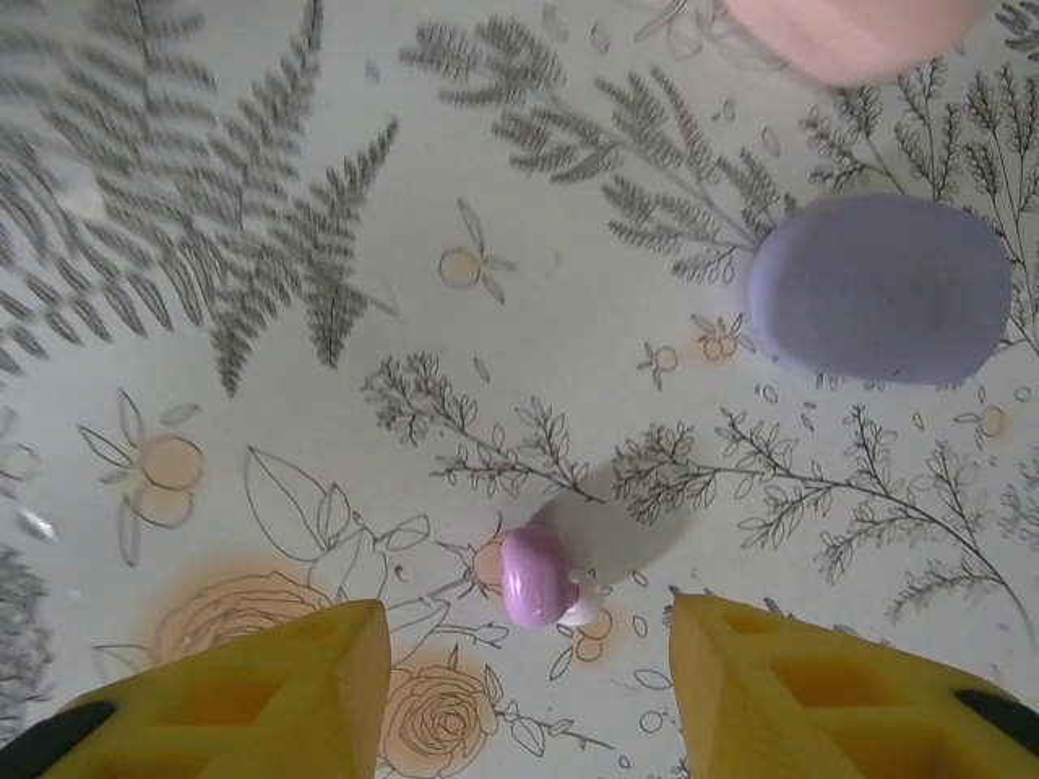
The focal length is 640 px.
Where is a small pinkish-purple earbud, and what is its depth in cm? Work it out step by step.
Location: (546, 593)
Endpoints: (550, 528), (554, 622)
Size in pixels = sqrt((554 - 550)^2 + (622 - 528)^2) = 94 px
Actual size ≈ 2.0 cm
Depth = focal length * actual size / size in pixels = 640 * 2.0 / 94 = 13.6 cm
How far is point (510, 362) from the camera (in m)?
0.136
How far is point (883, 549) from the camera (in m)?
0.174
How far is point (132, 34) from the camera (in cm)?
11.0
